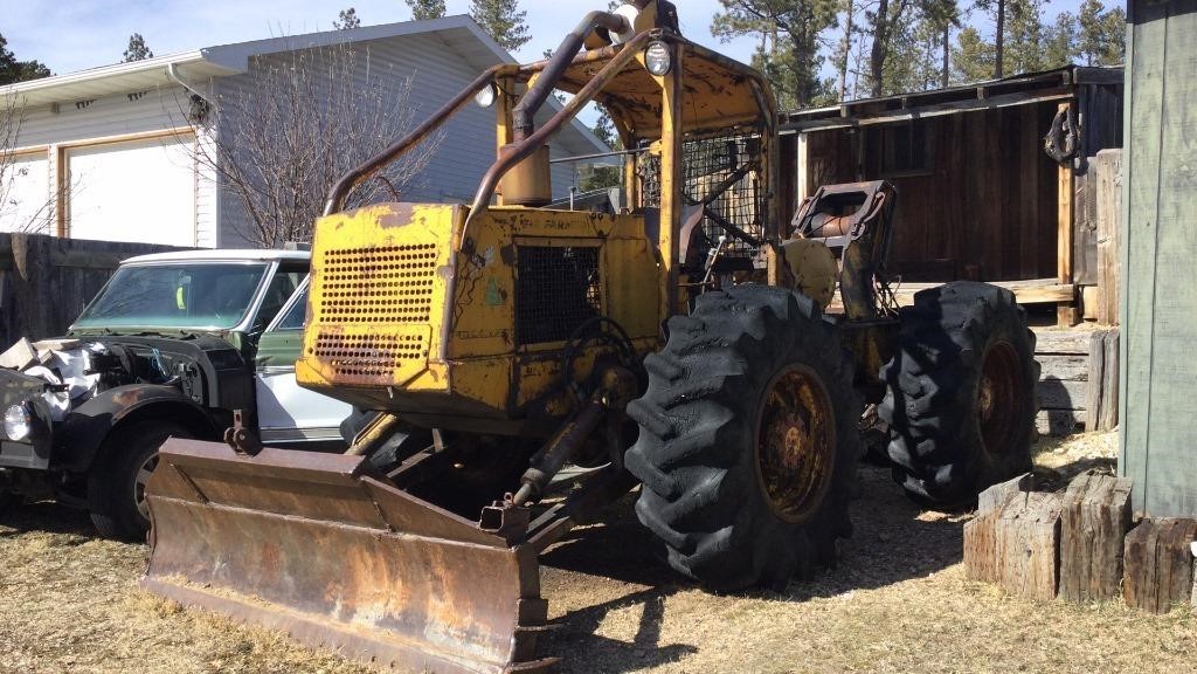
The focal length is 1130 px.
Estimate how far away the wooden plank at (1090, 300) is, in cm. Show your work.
Endpoints: (1089, 285), (1089, 320)
True span ≈ 32.7 cm
Apparent span = 320 − 285 = 35 px
Distance = focal length × true span / apparent span = 1130 × 32.7 / 35 = 1055.7 cm
